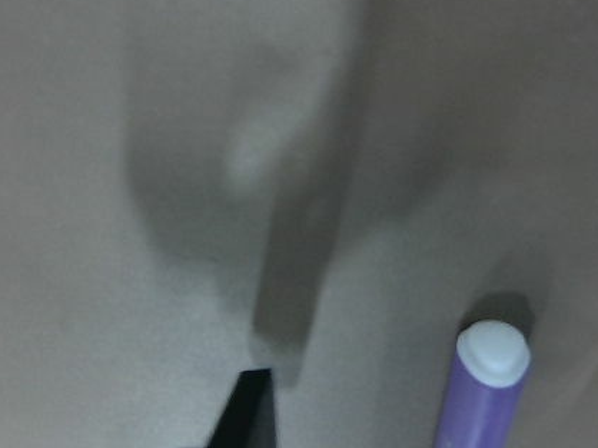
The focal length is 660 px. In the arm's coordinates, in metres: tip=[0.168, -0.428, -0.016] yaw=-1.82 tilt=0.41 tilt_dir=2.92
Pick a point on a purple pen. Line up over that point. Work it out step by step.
Purple pen: at (489, 368)
Where the gripper would land: (441, 390)
Offset right in the picture ≈ 0.008 m
Offset up in the picture ≈ 0.025 m
Picture right, in the arm's axes = (cos(yaw), sin(yaw)) = (cos(-1.82), sin(-1.82)) = (-0.247, -0.969)
Picture up, in the arm's axes = (-sin(yaw), cos(yaw)) = (0.969, -0.247)
Move = offset right * picture right + offset up * picture up = 0.008 * (-0.247, -0.969) + 0.025 * (0.969, -0.247) = (0.022, -0.014) m
Target = tip + move = (0.168, -0.428) + (0.022, -0.014) = (0.190, -0.442) m
Distance to move = sqrt(0.022^2 + (-0.014)^2) = 0.026 m
Lined up before the move (within 0.02 m)? 0.026 >= 0.02, so no
